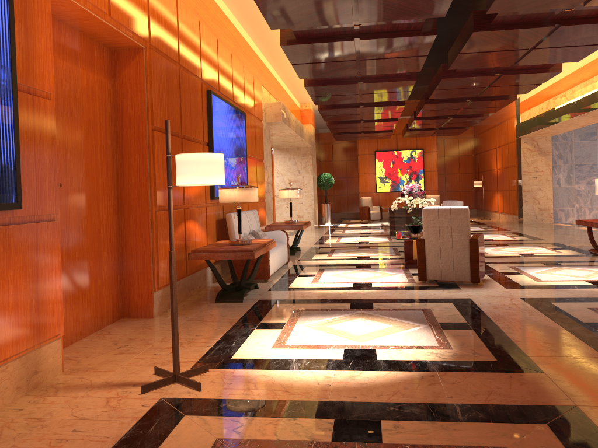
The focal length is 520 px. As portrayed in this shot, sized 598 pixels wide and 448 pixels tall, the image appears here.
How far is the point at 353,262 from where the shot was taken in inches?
342

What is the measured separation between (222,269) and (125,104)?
3.16 m

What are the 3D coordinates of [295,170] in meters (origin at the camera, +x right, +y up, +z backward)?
(-0.11, 1.11, -17.26)

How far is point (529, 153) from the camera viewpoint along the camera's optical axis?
16.3 metres

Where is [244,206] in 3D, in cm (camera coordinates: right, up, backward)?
(-92, -6, -876)

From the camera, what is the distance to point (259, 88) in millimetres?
10338

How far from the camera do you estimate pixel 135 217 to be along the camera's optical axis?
16.6ft

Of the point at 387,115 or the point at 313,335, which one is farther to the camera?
the point at 387,115

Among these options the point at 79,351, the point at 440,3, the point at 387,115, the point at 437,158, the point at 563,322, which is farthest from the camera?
the point at 437,158

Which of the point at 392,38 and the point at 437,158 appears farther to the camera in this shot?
the point at 437,158

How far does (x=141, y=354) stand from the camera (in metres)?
3.88

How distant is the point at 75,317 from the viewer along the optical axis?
14.1 ft

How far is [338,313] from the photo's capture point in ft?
16.4

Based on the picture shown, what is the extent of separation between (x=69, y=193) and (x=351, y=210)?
793 inches

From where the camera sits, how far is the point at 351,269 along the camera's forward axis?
783 centimetres

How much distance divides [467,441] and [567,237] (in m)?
10.8

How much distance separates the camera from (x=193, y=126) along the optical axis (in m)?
6.24

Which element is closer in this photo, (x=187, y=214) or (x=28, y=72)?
(x=28, y=72)

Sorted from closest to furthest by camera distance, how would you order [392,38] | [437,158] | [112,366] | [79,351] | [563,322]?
[112,366] → [79,351] → [563,322] → [392,38] → [437,158]

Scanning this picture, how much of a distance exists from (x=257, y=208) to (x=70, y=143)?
571 cm

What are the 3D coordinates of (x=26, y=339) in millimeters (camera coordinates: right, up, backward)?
(-1635, -820, -3105)

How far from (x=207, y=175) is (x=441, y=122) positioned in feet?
46.9

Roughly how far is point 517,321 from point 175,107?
4037 mm
